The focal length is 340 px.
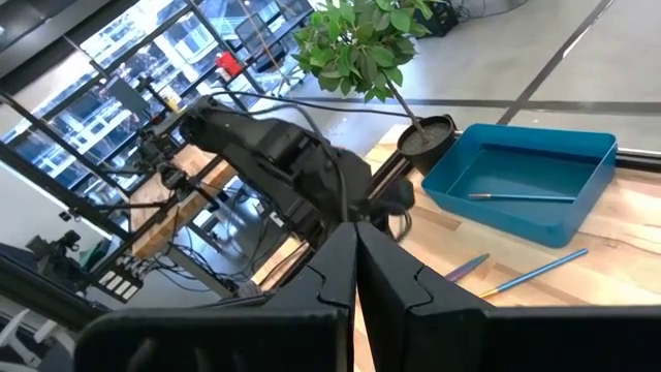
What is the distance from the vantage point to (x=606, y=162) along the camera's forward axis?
0.473 meters

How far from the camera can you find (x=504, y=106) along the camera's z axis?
2162 mm

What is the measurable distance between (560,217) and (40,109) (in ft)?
15.173

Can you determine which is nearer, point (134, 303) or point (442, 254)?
point (442, 254)

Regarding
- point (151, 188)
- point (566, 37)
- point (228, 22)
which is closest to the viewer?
point (151, 188)

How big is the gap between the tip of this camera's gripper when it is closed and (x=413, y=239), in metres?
0.568

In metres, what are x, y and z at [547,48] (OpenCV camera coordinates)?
(1.542, -0.944, 2.328)

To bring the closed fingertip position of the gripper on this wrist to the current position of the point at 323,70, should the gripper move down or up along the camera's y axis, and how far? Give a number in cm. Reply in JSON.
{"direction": "up", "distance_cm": 19.2}

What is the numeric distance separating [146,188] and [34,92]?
247.9 cm

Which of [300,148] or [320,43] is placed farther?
[320,43]

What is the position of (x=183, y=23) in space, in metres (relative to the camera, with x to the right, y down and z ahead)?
(-1.721, -1.881, 3.928)

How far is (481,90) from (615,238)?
2.240 m

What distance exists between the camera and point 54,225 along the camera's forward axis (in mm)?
2551

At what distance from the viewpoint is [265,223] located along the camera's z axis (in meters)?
2.449

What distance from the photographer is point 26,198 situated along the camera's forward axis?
2620 mm

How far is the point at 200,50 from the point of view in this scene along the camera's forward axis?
13.211ft

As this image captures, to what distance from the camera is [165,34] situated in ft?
12.691

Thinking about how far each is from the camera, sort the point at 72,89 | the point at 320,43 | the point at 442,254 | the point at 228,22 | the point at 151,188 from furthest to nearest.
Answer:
1. the point at 228,22
2. the point at 72,89
3. the point at 151,188
4. the point at 442,254
5. the point at 320,43

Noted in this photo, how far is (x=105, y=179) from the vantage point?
2.305 m

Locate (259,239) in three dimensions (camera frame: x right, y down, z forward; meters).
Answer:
(-0.482, 0.397, 2.340)

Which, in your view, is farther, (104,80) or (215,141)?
(104,80)

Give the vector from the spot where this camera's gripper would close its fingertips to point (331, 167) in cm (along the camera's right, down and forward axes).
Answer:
(-0.8, -3.6, 30.5)

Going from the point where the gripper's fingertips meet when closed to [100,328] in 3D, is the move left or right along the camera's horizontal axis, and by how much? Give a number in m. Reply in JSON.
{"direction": "left", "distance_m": 0.033}

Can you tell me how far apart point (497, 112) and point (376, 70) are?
6.476ft

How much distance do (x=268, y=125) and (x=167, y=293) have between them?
61.70 inches

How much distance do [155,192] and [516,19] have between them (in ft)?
10.424

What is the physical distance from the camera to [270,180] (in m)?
0.647
